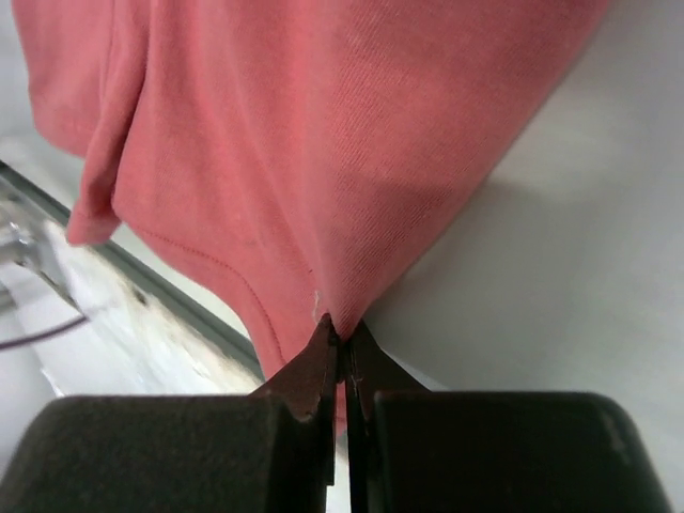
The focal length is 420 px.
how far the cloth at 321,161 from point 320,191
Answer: 0.008 meters.
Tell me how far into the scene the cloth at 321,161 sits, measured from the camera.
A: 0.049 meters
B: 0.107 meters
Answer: B: 0.107 meters
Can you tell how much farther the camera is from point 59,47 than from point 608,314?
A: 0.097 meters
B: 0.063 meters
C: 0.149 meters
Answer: A: 0.097 meters
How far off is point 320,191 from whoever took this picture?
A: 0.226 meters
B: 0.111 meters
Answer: B: 0.111 meters
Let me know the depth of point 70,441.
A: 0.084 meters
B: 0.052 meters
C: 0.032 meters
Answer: C: 0.032 meters
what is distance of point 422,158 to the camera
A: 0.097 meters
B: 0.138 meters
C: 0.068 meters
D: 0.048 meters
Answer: A: 0.097 meters
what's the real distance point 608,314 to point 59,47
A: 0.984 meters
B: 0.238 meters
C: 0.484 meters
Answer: B: 0.238 meters
